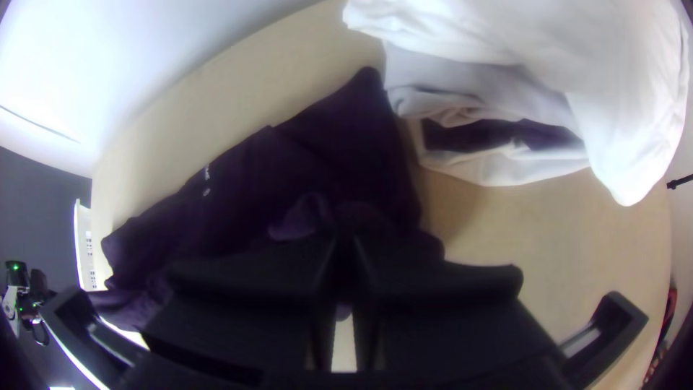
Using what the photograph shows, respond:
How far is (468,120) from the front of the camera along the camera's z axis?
16.0cm

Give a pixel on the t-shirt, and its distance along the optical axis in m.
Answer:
(332,144), 0.196 m

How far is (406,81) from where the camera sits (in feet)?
0.506

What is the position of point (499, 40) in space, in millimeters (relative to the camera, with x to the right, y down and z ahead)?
(90, -74, 112)

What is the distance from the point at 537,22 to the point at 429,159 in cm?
13.4

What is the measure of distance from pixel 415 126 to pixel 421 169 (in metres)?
0.036

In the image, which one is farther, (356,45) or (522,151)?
(356,45)

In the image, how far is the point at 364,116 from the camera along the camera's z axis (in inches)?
7.85

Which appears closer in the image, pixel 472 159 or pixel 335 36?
pixel 472 159

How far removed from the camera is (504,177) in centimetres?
17.4

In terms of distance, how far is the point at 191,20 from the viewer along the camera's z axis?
1.299ft

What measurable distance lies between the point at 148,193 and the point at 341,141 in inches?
14.02

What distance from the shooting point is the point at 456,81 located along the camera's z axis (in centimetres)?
13.8

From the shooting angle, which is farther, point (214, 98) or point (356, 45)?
point (214, 98)

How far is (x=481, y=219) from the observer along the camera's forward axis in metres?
0.179

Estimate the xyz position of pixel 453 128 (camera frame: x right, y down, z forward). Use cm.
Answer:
(7.8, -2.7, 17.0)

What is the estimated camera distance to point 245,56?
30.7cm

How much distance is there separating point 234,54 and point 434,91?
1.006 ft
